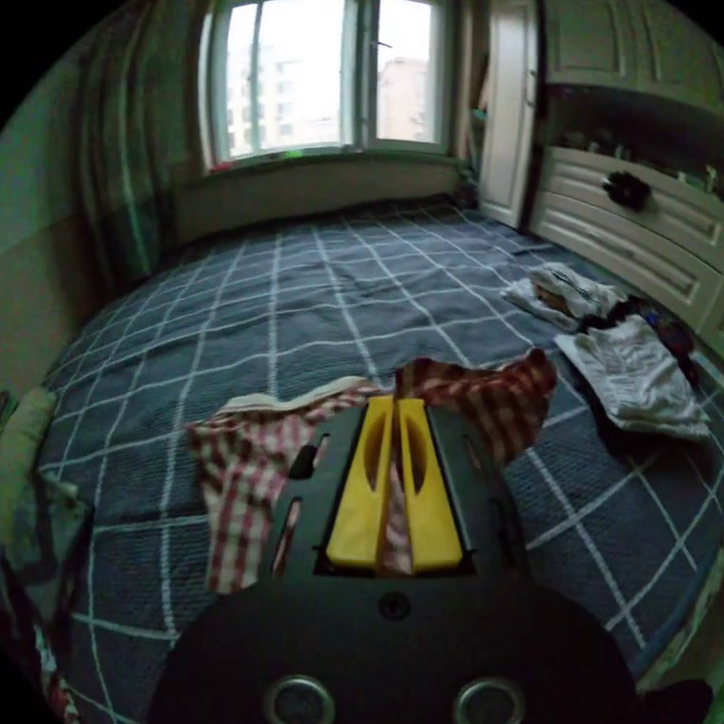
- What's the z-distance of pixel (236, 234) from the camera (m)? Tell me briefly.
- The camera sees pixel (236, 234) at a depth of 1.375 m.
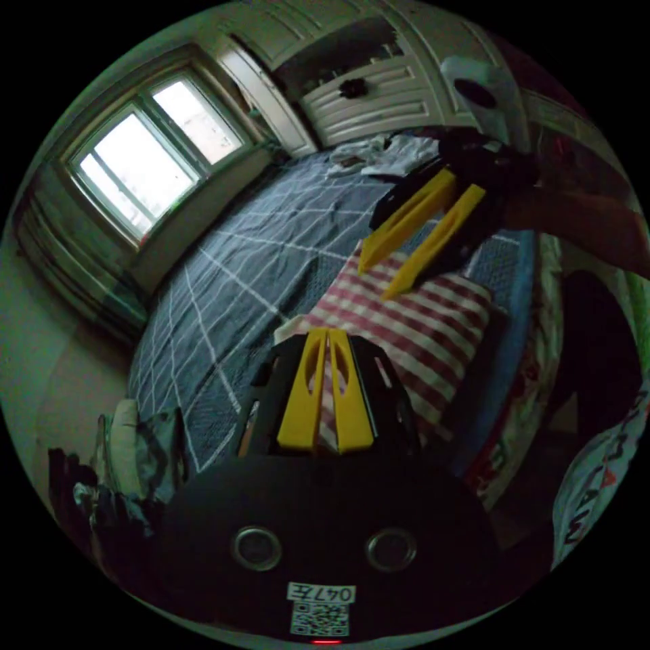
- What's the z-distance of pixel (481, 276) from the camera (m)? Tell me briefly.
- The camera sees pixel (481, 276) at a depth of 0.225 m.
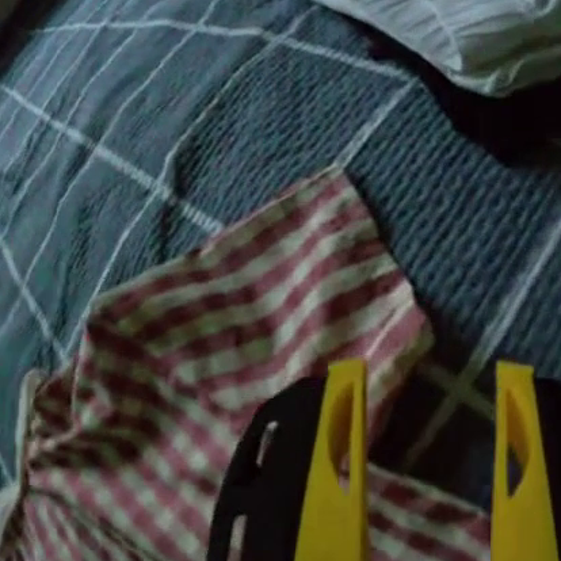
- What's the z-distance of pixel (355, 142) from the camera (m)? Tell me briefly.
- The camera sees pixel (355, 142) at a depth of 0.265 m.
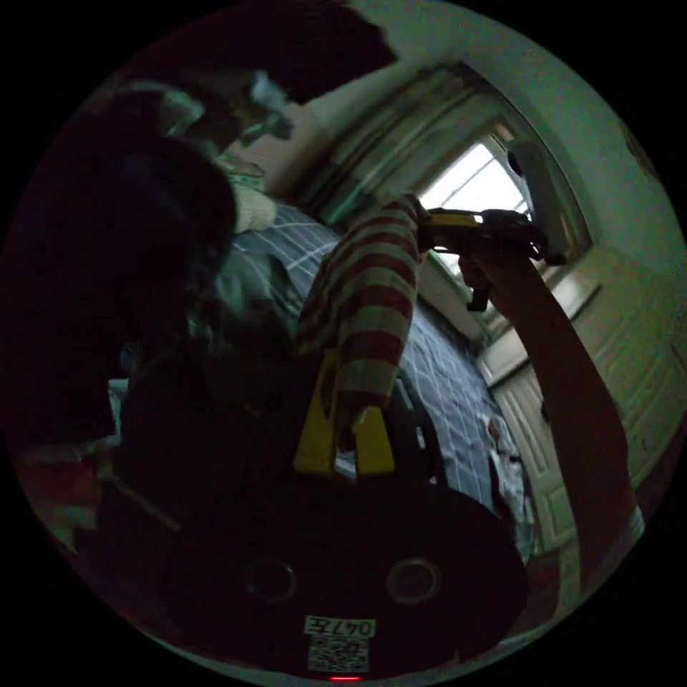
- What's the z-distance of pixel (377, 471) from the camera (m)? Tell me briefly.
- The camera sees pixel (377, 471) at a depth of 0.061 m.
